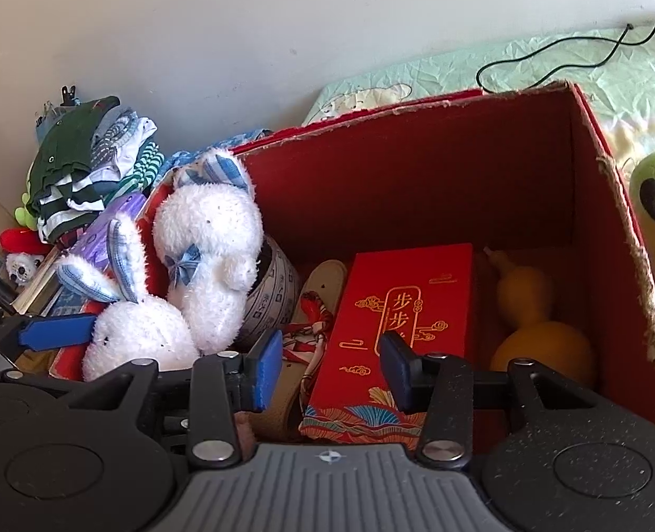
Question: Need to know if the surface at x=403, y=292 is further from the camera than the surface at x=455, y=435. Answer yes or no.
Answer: yes

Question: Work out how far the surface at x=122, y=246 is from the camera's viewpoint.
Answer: It's about 0.192 meters away.

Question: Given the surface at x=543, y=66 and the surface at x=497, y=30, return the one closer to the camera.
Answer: The surface at x=543, y=66 is the nearer one.

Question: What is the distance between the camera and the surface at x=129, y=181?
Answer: It's roughly 0.609 meters from the lens.

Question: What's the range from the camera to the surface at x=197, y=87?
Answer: Roughly 0.670 meters.

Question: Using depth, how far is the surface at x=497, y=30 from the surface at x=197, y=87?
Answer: roughly 0.544 meters

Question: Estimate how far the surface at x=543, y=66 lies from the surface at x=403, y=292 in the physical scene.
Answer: ~0.383 meters

